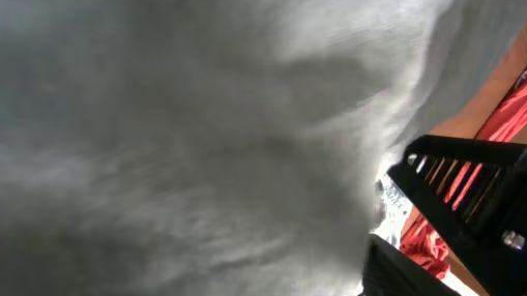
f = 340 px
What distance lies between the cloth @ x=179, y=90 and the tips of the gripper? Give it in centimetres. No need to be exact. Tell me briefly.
Roughly 5 centimetres.
